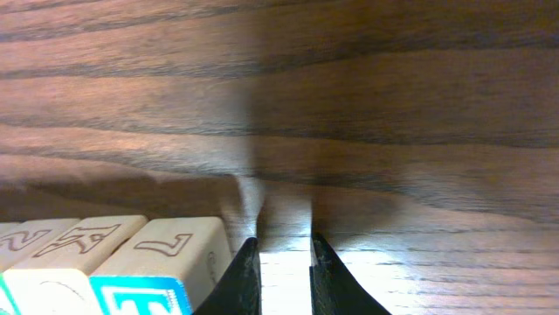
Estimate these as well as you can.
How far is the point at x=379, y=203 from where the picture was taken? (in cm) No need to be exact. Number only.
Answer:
9
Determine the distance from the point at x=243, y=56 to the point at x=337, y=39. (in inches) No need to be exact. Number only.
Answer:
1
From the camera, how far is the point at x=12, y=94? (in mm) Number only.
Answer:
100
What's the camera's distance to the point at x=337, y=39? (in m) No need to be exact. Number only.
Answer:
0.08
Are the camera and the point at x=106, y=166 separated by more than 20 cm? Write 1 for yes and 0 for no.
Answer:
0
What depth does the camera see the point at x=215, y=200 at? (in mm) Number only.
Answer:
98
